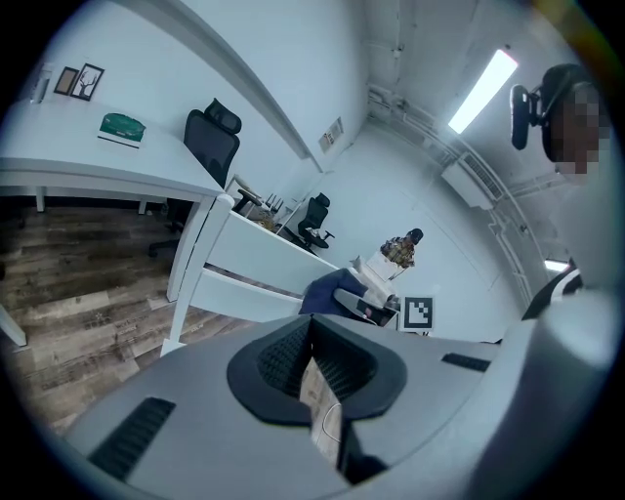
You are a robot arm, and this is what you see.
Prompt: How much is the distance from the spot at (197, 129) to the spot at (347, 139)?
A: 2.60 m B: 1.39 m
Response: A

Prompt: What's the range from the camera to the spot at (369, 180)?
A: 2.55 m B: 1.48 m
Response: A

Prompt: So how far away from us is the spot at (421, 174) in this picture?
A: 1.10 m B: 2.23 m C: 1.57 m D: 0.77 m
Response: B

